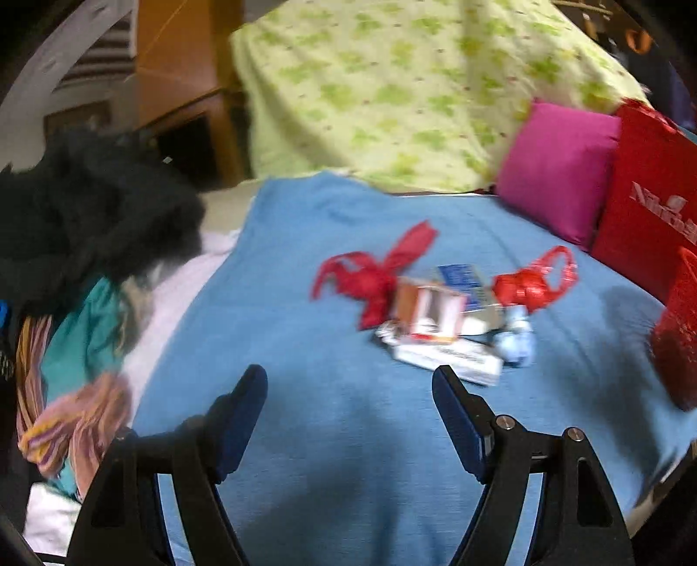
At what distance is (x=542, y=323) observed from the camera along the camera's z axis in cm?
27.1

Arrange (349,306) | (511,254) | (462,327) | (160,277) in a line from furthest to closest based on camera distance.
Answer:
1. (160,277)
2. (511,254)
3. (349,306)
4. (462,327)

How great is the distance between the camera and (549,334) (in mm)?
256

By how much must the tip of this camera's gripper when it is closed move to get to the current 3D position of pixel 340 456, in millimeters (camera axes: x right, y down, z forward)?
(-6, 98, 67)

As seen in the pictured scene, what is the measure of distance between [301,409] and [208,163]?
3.153 ft

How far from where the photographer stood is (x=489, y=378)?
21.5 centimetres

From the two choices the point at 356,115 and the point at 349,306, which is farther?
the point at 356,115

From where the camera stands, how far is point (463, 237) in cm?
46.7

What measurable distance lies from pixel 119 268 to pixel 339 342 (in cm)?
45.4

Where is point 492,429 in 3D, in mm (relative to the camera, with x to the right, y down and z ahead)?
(46, 41, 68)

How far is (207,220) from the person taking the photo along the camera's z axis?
0.657m

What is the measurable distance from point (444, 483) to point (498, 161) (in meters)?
1.022

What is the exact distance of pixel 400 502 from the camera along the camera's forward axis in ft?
0.517

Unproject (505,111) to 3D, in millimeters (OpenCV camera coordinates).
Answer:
(540, -639, 622)

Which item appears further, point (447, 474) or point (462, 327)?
point (462, 327)

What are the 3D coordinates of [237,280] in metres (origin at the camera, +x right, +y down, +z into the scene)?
(-0.190, -0.032, 0.437)

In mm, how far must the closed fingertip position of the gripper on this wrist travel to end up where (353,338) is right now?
175

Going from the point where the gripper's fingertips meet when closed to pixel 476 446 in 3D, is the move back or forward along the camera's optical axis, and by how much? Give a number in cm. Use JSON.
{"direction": "back", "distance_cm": 6.4}

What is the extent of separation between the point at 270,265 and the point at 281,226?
158 millimetres

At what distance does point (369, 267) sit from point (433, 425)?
0.213 meters

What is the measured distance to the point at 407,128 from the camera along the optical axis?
32.42 inches

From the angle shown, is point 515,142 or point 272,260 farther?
point 515,142

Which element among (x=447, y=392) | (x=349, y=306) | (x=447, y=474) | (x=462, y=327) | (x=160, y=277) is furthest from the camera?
(x=160, y=277)

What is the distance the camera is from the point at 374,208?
624mm

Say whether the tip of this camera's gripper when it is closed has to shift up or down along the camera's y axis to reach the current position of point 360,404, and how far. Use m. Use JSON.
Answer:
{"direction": "down", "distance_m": 0.064}

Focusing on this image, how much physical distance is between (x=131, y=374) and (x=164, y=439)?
0.354 meters

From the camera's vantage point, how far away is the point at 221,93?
64.2 cm
